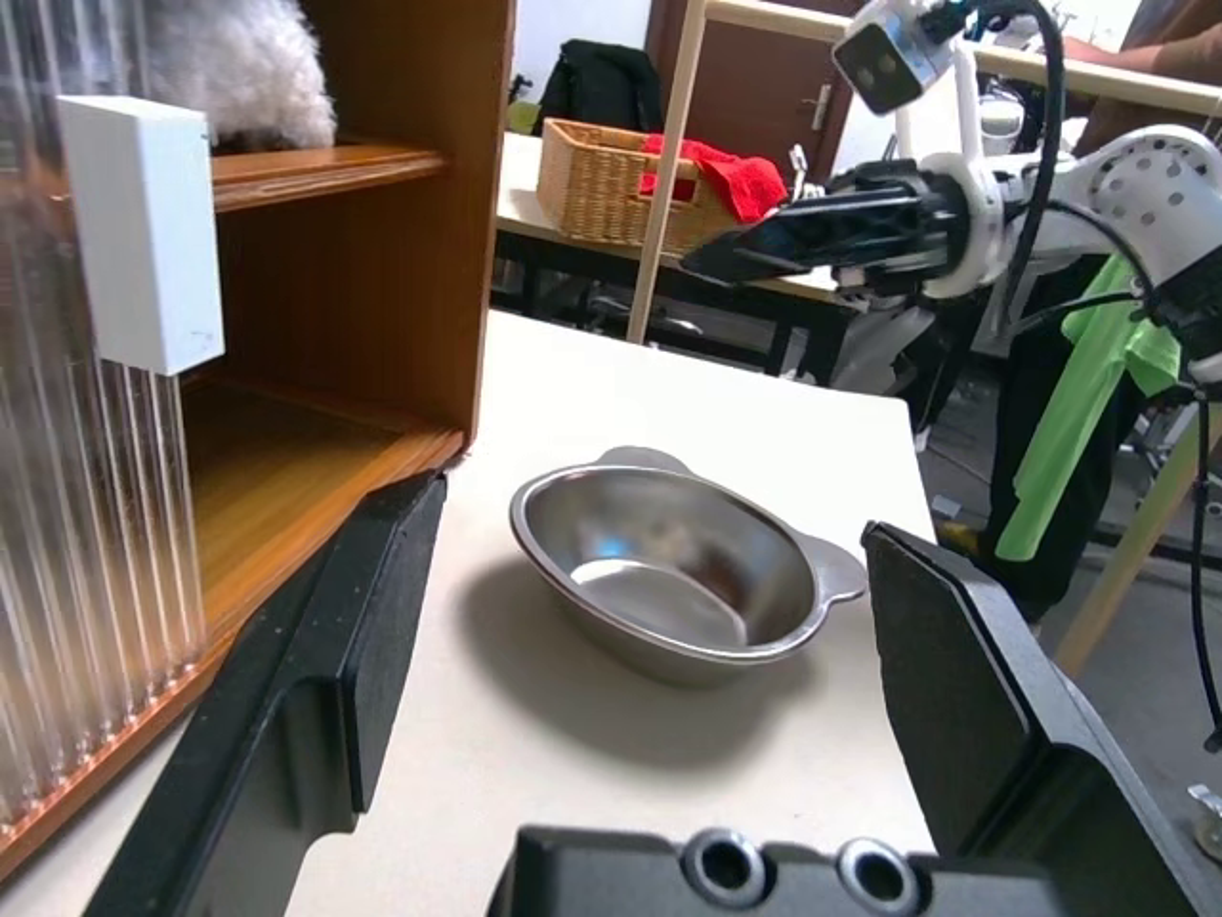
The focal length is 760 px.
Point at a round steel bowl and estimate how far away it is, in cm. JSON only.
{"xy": [690, 581], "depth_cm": 39.3}
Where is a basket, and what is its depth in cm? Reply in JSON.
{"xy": [592, 170], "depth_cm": 125.2}
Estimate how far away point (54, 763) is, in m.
0.205
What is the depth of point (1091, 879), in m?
0.068
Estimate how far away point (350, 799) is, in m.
0.078
